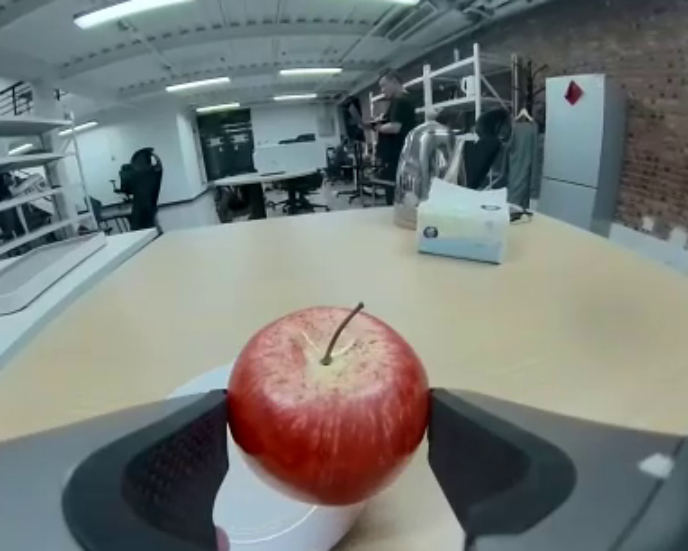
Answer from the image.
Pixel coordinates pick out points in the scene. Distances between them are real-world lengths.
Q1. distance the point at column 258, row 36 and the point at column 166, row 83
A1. ~7.5 feet

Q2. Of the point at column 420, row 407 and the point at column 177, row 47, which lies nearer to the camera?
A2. The point at column 420, row 407

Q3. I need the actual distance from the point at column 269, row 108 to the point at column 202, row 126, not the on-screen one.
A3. ~4.4 feet

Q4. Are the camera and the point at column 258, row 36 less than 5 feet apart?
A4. No

